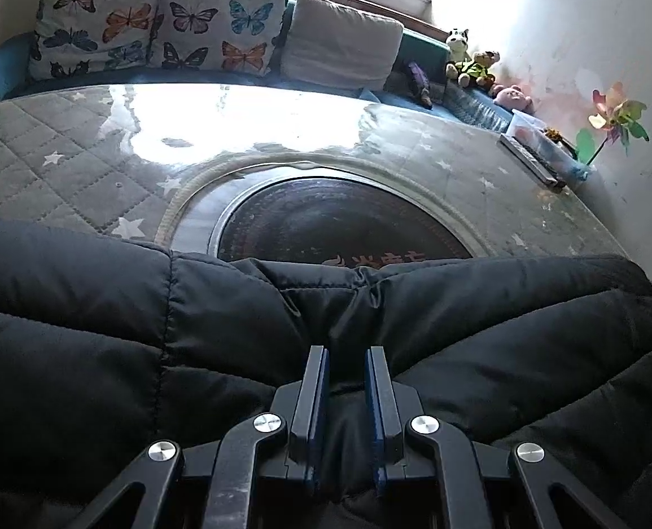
Along the viewing direction, how far away is the surface at [390, 192] (m)? Answer in JSON.
=> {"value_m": 0.374}
Distance of the surface at [616, 176] from the lens (m)? Answer in JSON.
=> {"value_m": 1.241}
which is nearer, the surface at [204, 62] or the surface at [595, 111]
Answer in JSON.
=> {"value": "surface at [595, 111]"}
